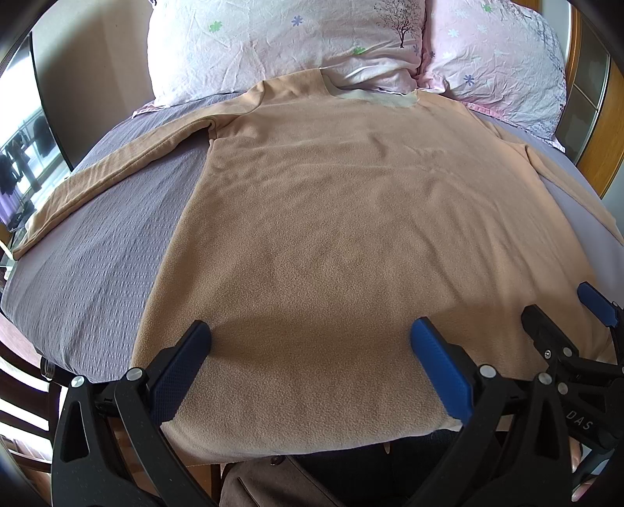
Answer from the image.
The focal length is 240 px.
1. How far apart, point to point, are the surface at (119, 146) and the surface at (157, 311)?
0.355 m
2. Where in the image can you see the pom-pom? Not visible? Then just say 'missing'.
missing
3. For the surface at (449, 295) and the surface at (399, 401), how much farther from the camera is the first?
0.031 m
